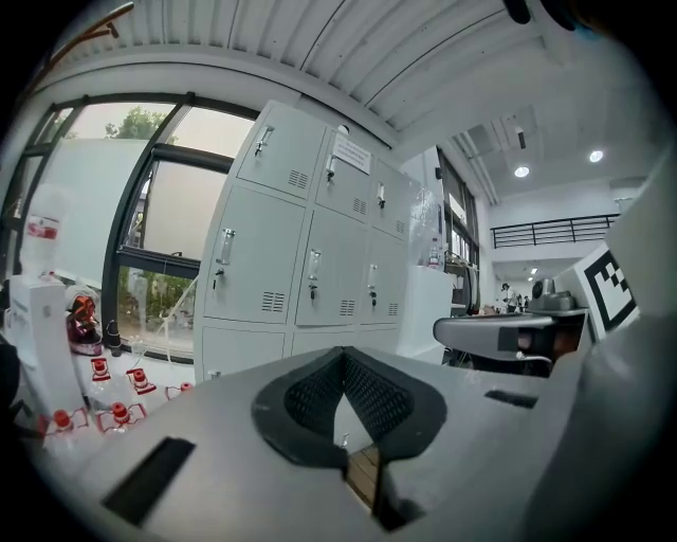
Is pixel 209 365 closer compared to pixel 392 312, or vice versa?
pixel 209 365

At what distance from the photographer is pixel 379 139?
144.9cm

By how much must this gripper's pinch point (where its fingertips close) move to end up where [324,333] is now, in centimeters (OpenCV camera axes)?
(-6.8, 19.0, 47.3)

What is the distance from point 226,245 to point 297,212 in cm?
26.0

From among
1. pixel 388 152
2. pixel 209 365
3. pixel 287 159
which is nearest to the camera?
pixel 209 365

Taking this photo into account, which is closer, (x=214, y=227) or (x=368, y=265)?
(x=214, y=227)

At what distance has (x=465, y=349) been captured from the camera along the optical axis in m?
0.107

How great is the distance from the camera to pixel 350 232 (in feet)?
2.158

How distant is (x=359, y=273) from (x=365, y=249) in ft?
0.376

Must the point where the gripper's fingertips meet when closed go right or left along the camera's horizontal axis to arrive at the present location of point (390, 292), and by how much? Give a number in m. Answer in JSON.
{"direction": "right", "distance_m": 0.250}

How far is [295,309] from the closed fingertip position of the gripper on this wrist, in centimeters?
45.6

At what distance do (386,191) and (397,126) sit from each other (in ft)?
4.544

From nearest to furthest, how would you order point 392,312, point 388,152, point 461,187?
point 392,312
point 388,152
point 461,187

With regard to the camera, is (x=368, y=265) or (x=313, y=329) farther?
(x=368, y=265)

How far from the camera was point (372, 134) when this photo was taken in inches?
55.29

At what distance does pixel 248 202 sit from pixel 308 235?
0.232 m

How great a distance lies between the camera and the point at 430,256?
1018mm

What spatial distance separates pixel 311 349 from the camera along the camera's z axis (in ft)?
1.820

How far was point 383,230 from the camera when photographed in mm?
764

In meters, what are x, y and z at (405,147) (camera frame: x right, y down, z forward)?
(0.719, -1.342, 1.421)

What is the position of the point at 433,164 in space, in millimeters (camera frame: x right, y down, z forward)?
(1533, -1740, 2123)

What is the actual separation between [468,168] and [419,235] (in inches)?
191.81

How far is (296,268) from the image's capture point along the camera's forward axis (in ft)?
1.757

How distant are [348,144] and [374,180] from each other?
0.736ft

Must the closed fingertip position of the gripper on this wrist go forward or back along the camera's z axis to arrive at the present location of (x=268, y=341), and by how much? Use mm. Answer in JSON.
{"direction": "forward", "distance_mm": 366}

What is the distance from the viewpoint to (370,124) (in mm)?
1264

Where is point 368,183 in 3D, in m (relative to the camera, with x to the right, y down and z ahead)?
(0.141, -0.426, 0.722)
